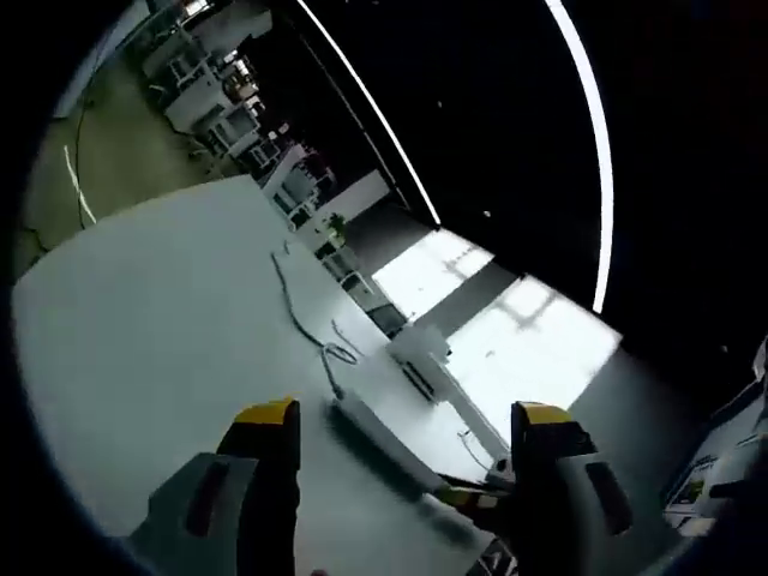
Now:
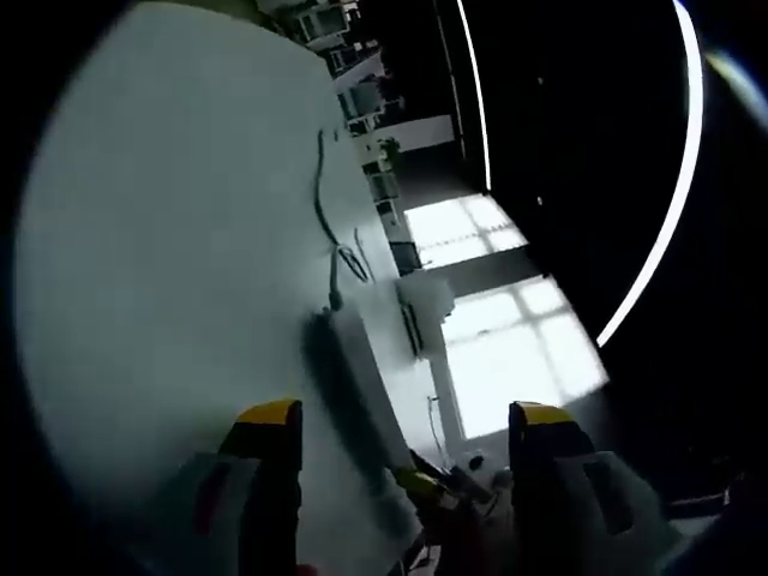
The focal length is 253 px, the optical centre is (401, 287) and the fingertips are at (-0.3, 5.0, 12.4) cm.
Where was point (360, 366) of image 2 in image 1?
[375, 429]
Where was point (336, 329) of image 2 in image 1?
[348, 410]
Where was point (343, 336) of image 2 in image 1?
[356, 414]
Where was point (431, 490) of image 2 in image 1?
[467, 497]
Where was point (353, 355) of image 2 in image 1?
[367, 422]
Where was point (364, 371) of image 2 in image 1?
[379, 431]
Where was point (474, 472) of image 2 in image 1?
[503, 472]
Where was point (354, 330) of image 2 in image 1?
[361, 408]
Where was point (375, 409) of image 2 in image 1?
[396, 454]
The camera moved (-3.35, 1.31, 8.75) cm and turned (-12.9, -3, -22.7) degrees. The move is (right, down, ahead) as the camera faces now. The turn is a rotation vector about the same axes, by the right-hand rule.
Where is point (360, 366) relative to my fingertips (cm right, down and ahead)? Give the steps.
In image 1: (375, 429)
Lens distortion: too large to triangulate
Depth ≈ 20.6 cm
Right of the camera ≈ -3.5 cm
Down from the camera ≈ 6.7 cm
From the fingertips = (right, down, depth) − fingertips = (-3.5, 6.7, 20.6) − (-0.3, 5.0, 12.4) = (-3.2, 1.7, 8.2) cm
Between the fingers? no
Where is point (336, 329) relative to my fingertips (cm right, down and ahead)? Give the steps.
In image 1: (348, 410)
Lens distortion: small
With the camera's turn undone = (348, 410) rotated by (12.9, 3, 22.7) degrees = (335, 322)
Shift in y = 322 − 329 = -7 px, too small to triangulate
Depth ≈ 20.0 cm
Right of the camera ≈ -5.3 cm
Down from the camera ≈ 3.4 cm
From the fingertips = (right, down, depth) − fingertips = (-5.3, 3.4, 20.0) − (-0.3, 5.0, 12.4) = (-5.0, -1.6, 7.6) cm
Between the fingers? no
